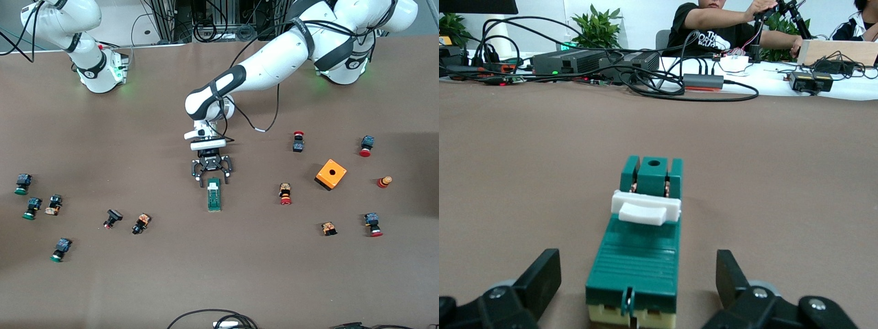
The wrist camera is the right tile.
Prompt: From this vantage point, how far off is the switch near (638, 250), in centimeters? A rough figure will do. Number only.
Response: 14

Prompt: Give me the depth of the spot at (865, 192). In centimeters, please. A rough figure will do. Number only.
Response: 25

Prompt: What's the distance from my viewpoint to the spot at (841, 311), in centimeters? A rough figure will do. Number only.
Response: 9

Prompt: Depth to the spot at (576, 147), please. In centimeters, please. A rough figure will do. Number only.
Response: 32

Prompt: Along the optical axis, what's the offset from the spot at (842, 293) to the spot at (519, 172), in centimeters? A rough figure will do. Number only.
Response: 11

Prompt: which is nearer, the spot at (717, 277) or the spot at (612, 136)
Response: spot at (717, 277)

